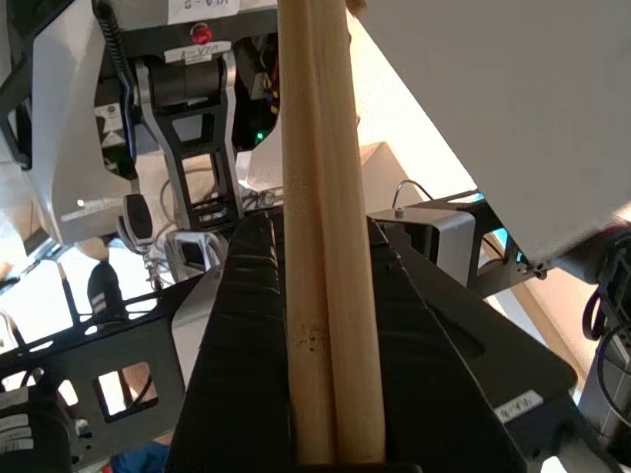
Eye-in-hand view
lens-to-spot at pixel x=148, y=33 distance: 64.4 cm
estimated depth of the spot at pixel x=535, y=394: 35.1 cm
the spot at pixel x=99, y=50 distance from lens: 61.7 cm
extra depth of the spot at pixel x=21, y=337 over the spot at pixel x=54, y=466: 123.6 cm
the spot at pixel x=529, y=179 distance from the spot at pixel x=99, y=50: 59.9 cm
distance from camera to the spot at pixel x=529, y=179: 18.5 cm
the spot at pixel x=98, y=225 depth from viewpoint: 91.8 cm
